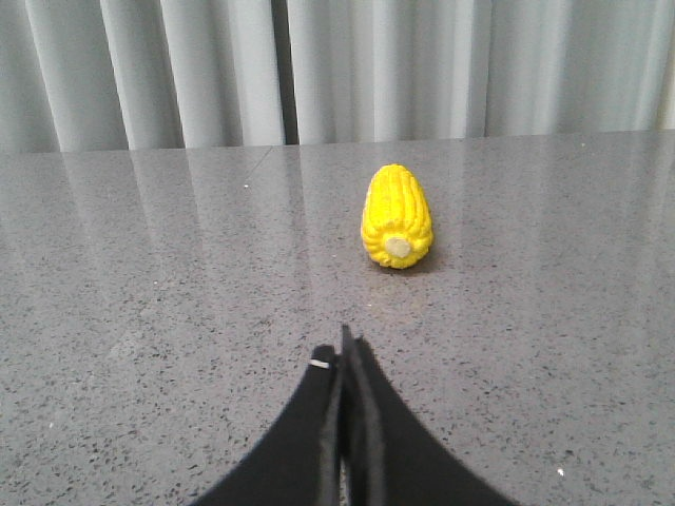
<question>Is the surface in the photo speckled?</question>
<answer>Yes, it is speckled.</answer>
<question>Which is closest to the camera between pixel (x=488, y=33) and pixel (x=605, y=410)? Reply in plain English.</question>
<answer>Pixel (x=605, y=410), it seems.</answer>
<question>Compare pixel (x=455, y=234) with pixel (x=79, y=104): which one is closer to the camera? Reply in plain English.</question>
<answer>Pixel (x=455, y=234) is closest.</answer>
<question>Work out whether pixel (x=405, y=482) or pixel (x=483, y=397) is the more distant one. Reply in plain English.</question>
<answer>Farther: pixel (x=483, y=397)</answer>
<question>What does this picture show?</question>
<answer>A yellow, corn-like object lies on a speckled grey surface in front of pale vertical folds, with a dark gripper at the bottom edge.</answer>
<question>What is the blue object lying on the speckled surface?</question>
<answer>The object on the surface is yellow, not blue, and looks like an ear of corn.</answer>
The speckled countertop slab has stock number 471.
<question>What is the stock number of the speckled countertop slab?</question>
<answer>471</answer>
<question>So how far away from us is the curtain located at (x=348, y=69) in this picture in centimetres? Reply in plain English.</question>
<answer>About 73.8 cm.</answer>
